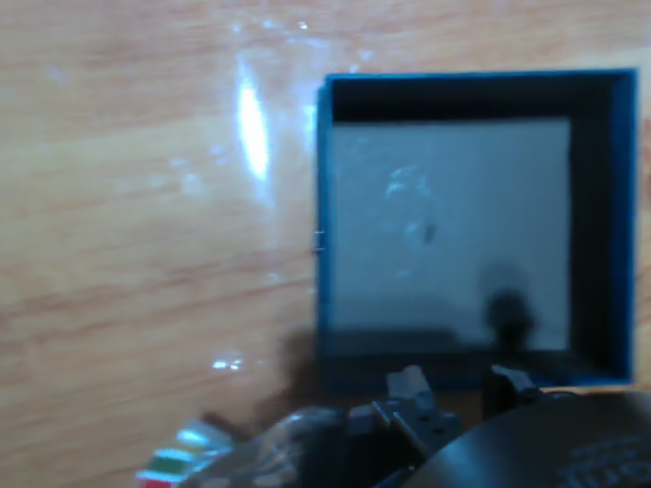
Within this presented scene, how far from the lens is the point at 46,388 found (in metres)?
0.35

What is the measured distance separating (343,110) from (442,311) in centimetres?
12.9

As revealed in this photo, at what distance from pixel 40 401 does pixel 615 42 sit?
0.39 m

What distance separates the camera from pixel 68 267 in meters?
0.35

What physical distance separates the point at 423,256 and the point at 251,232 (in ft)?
0.33

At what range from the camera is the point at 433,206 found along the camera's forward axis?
0.35m

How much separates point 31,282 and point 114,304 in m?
0.04

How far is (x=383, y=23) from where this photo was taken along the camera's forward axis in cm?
35.2

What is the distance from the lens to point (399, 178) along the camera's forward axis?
352 mm

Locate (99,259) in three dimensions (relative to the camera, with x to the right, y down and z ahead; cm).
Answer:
(-12.5, 0.9, 34.7)

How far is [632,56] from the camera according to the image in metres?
0.36

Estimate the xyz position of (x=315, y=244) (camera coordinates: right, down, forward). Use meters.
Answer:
(-0.006, 0.000, 0.352)

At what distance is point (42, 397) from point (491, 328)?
25.6 cm

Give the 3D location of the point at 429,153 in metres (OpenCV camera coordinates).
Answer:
(0.060, -0.052, 0.353)

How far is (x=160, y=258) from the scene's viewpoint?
349 millimetres

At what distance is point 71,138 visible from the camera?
1.127ft

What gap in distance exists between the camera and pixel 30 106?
0.34 metres

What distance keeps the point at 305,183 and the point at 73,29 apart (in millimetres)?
150
